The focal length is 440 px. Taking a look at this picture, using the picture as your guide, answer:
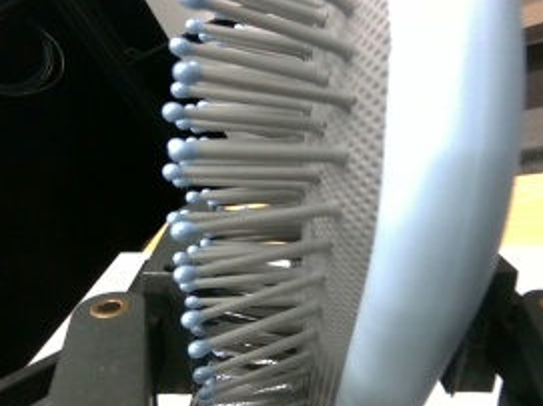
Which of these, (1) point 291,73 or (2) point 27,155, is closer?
(1) point 291,73

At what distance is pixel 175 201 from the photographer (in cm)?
150.2

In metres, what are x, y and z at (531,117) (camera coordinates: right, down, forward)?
(0.796, -0.263, 1.323)

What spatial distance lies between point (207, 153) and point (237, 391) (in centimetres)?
4.4

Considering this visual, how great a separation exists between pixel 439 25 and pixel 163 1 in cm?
155.8

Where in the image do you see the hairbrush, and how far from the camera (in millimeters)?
[439, 167], 47 millimeters

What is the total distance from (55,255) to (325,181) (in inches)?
52.61

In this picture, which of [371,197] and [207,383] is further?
[207,383]

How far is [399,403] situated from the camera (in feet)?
0.203

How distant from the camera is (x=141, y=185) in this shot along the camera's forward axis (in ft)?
4.688

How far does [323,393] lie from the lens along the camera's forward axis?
2.94 inches

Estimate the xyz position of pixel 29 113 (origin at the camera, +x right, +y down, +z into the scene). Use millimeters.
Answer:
(-678, -252, 1214)

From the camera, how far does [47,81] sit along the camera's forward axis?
1247 millimetres

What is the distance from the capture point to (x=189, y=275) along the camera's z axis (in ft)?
0.249

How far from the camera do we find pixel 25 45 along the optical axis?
3.990ft

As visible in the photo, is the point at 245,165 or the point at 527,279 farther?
the point at 527,279

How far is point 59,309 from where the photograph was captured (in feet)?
4.059

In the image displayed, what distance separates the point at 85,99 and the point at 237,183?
4.558 feet
